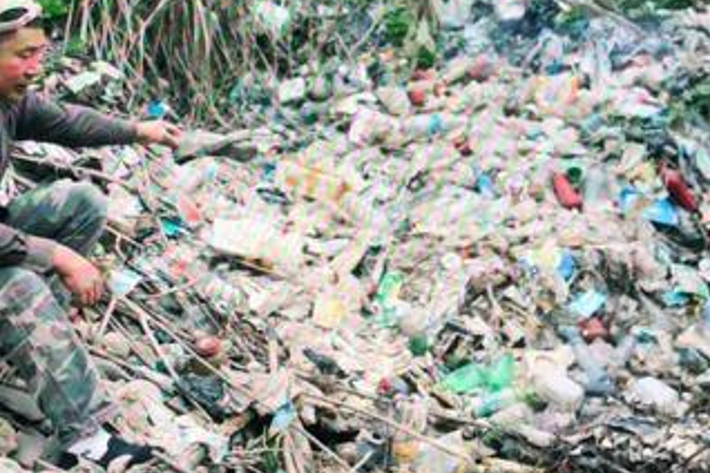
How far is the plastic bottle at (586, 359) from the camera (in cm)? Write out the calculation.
Opposite edges: (569, 325), (603, 396)
True span ≈ 24.6 cm
Span in the image = √((603 − 569)² + (396 − 325)²) = 79 px
Focal length ≈ 1200 px
Distance from the camera = focal length × true span / span in the image = 1200 × 24.6 / 79 = 373.7 cm
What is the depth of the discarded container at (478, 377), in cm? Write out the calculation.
Opposite edges: (441, 384), (514, 369)
True span ≈ 23.2 cm
Span in the image = √((514 − 441)² + (384 − 369)²) = 75 px
Distance from the camera = focal length × true span / span in the image = 1200 × 23.2 / 75 = 371.2 cm
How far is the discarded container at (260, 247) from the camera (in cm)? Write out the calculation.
Opposite edges: (208, 228), (302, 257)
True span ≈ 33.3 cm
Span in the image = √((302 − 208)² + (257 − 228)²) = 98 px
Distance from the camera = focal length × true span / span in the image = 1200 × 33.3 / 98 = 407.8 cm
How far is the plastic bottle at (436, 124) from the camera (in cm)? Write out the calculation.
Opposite edges: (405, 127), (462, 120)
True span ≈ 22.9 cm
Span in the image = √((462 − 405)² + (127 − 120)²) = 57 px
Distance from the camera = focal length × true span / span in the image = 1200 × 22.9 / 57 = 482.1 cm
